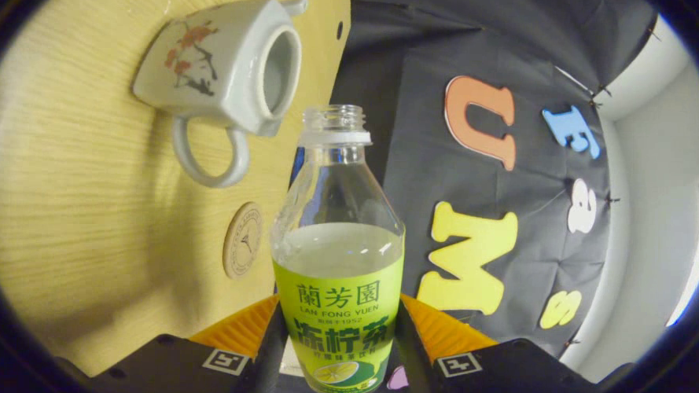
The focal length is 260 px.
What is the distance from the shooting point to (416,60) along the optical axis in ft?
2.374

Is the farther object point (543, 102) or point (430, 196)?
point (543, 102)

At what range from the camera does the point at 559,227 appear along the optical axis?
706 mm

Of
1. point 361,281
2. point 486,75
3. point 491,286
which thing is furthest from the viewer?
point 486,75

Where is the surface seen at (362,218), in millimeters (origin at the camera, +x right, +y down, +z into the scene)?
(5, 10, 101)

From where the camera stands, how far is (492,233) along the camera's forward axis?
0.668 m

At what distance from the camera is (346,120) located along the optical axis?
103mm

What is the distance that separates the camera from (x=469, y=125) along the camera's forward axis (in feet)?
2.350

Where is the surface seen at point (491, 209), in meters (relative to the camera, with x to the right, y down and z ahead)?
(0.430, 0.049, 0.681)

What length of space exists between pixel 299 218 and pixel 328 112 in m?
0.052

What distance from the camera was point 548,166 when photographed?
2.424 ft

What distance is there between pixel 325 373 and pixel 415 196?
0.596m

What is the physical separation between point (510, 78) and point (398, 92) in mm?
545

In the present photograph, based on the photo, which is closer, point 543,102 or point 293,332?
point 293,332

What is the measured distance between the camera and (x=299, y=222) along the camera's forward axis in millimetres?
101

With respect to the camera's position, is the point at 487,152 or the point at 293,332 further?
the point at 487,152

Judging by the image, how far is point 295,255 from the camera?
0.097 metres

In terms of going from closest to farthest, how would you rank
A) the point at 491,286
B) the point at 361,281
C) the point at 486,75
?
1. the point at 361,281
2. the point at 491,286
3. the point at 486,75

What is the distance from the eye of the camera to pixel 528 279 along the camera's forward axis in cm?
66.3

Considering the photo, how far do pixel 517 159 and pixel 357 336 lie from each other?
87.6 cm

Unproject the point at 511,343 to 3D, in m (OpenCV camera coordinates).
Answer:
(0.063, 0.066, 0.066)

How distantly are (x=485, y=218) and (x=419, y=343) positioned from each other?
2.290 ft

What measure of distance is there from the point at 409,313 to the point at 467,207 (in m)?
0.641
